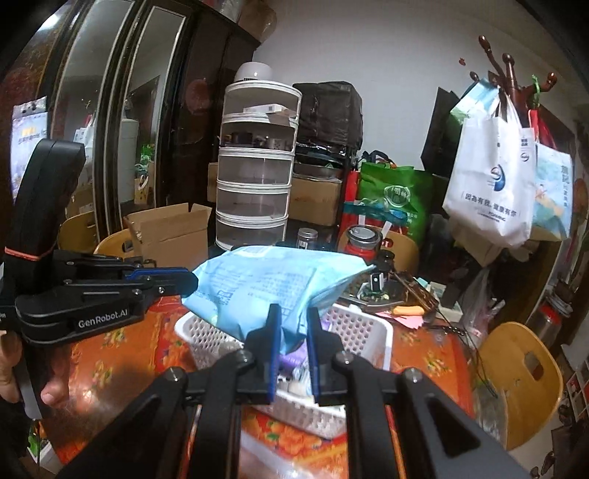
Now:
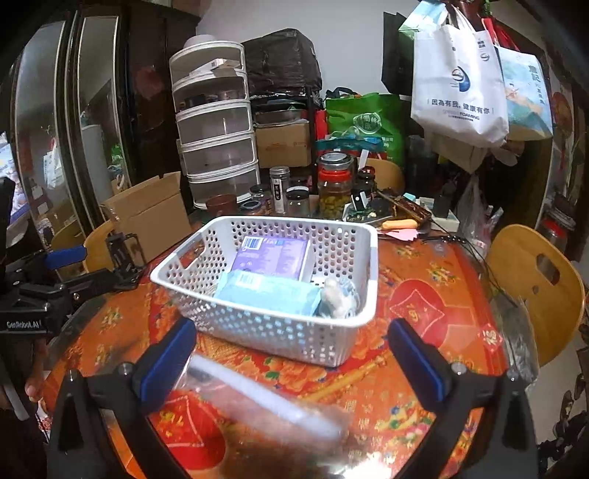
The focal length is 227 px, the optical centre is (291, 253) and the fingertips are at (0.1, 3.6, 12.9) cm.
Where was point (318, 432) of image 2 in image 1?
out of view
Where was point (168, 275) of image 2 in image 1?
[190, 327]
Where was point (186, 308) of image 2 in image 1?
[198, 358]
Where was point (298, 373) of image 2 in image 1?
[296, 438]
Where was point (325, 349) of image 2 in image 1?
[321, 425]
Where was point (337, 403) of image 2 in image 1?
[326, 468]
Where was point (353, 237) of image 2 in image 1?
[369, 328]
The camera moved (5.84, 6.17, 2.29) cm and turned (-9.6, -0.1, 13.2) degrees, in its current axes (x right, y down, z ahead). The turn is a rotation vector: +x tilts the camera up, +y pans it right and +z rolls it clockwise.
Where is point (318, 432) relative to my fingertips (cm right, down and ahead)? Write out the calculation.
Same point in image 1: out of view, so can't triangulate
Estimated depth ≈ 18.0 cm
Right of the camera ≈ 2.8 cm
Down from the camera ≈ 18.7 cm
Offset = (right, down, depth) − fingertips = (2.8, 18.7, 18.0) − (0.1, 3.6, 12.9) = (2.7, 15.1, 5.1) cm
If I closed now, would that point be between the fingertips? no
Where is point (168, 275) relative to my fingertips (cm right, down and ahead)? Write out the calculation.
Same point in image 1: (190, 327)
Lens distortion: too large to triangulate
Estimated depth ≈ 31.5 cm
Right of the camera ≈ -19.3 cm
Down from the camera ≈ 3.4 cm
Offset = (right, down, depth) − fingertips = (-19.3, 3.4, 31.5) − (0.1, 3.6, 12.9) = (-19.4, -0.2, 18.6) cm
If I closed now, would that point be between the fingertips? no
